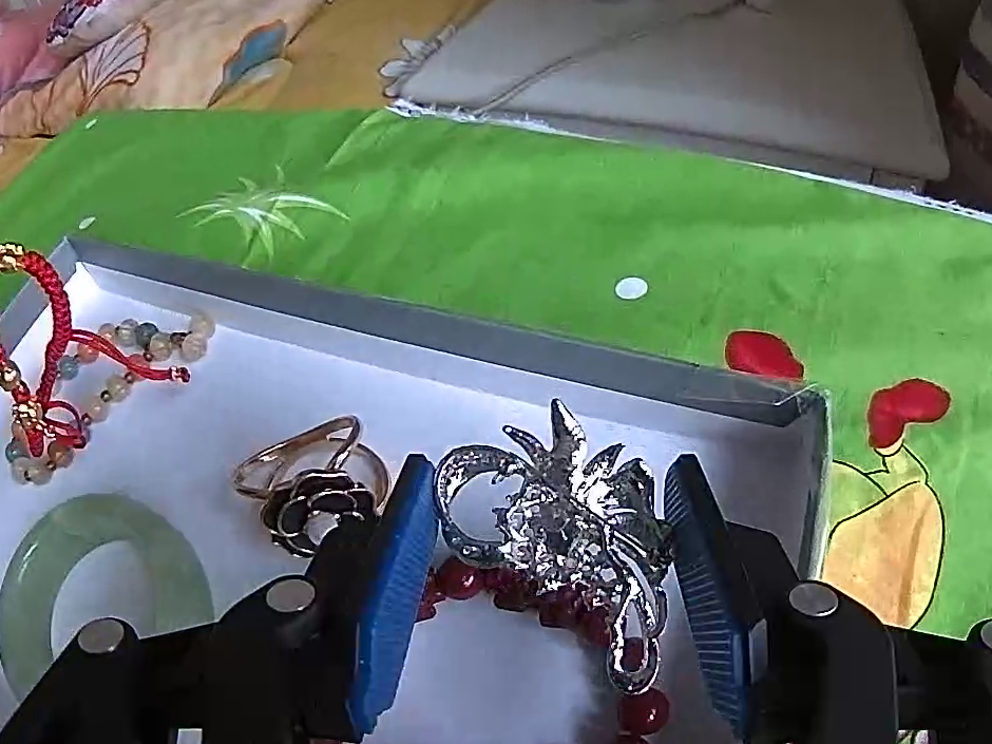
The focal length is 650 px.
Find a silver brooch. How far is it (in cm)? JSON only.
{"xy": [584, 530], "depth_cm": 11.4}
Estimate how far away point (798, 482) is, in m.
0.141
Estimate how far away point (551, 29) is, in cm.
65.7
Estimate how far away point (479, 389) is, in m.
0.186
